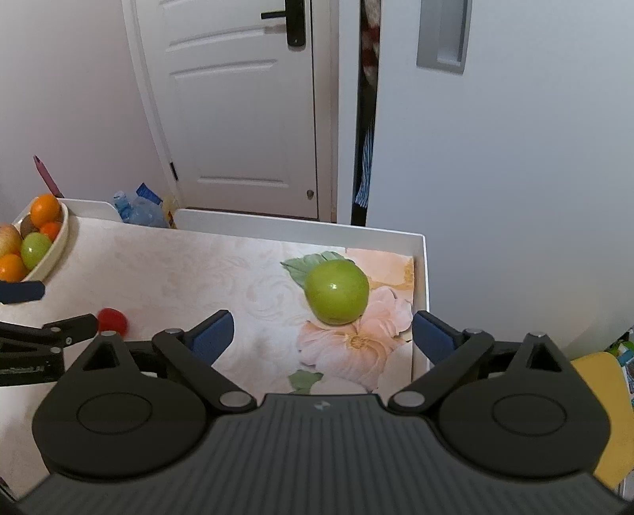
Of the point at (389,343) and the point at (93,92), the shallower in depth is the point at (389,343).
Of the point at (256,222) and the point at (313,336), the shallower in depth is the point at (313,336).
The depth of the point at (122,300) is 0.262 m.
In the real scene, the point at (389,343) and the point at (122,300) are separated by 0.272 m, point to point.
